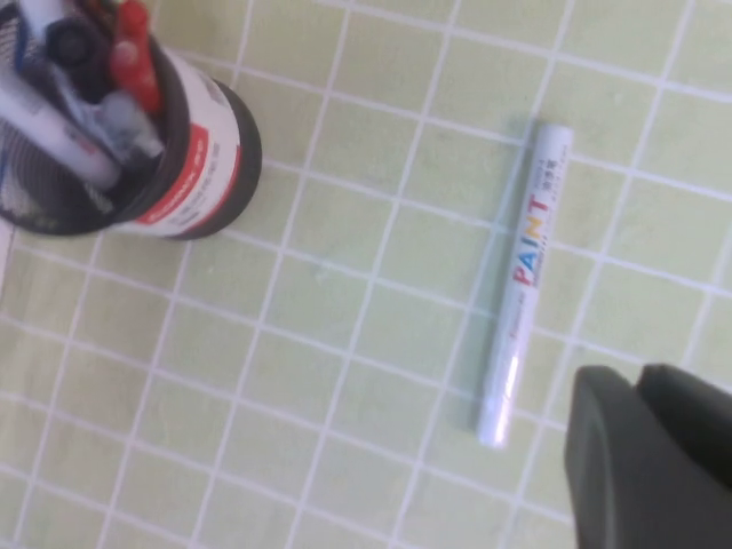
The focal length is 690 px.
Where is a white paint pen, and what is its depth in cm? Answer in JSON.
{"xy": [553, 148], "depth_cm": 31.2}
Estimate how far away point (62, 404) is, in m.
0.37
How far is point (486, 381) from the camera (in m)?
0.32
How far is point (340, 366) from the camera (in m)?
0.34
